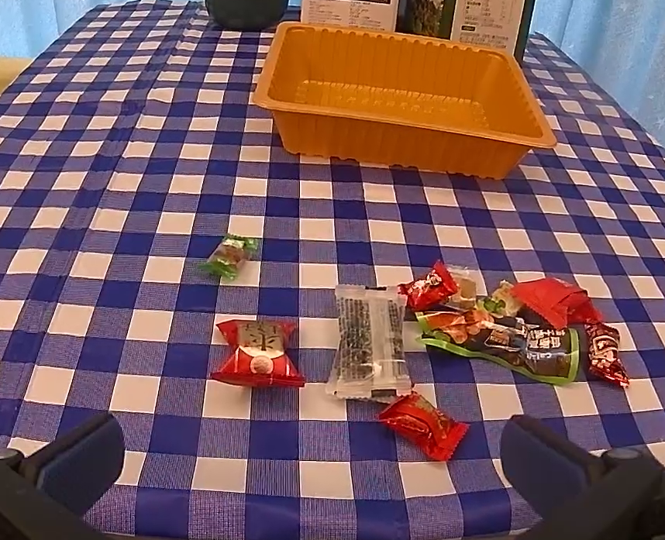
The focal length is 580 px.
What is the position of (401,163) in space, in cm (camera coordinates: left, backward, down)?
(-6.5, -54.3, -10.1)

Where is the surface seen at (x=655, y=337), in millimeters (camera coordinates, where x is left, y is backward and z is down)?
(-258, -408, 53)

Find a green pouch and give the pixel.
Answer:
(508, 345)

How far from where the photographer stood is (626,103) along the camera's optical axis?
1.042m

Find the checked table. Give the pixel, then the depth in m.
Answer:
(112, 192), 0.479 m

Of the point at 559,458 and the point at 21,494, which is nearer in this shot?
the point at 21,494

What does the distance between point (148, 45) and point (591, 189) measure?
59.5 cm

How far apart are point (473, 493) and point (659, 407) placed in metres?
0.170

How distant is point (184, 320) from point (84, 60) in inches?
19.15

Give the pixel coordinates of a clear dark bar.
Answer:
(370, 341)

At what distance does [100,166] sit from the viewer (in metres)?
0.505

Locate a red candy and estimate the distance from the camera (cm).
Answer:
(422, 426), 32.2 cm

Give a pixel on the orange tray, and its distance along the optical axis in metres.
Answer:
[411,153], 0.527 metres

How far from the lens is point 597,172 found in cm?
58.8

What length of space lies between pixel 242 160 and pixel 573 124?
411mm

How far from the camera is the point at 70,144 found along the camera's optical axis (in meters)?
0.531

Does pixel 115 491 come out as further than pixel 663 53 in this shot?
No

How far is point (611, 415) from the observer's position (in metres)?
0.351

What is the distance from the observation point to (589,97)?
740mm

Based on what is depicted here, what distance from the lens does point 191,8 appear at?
874 millimetres

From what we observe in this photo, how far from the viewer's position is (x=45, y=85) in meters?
0.621

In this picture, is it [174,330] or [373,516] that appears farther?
[174,330]

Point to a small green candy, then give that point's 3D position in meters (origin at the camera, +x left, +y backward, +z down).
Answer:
[230, 256], at (0.074, -0.414, -0.010)
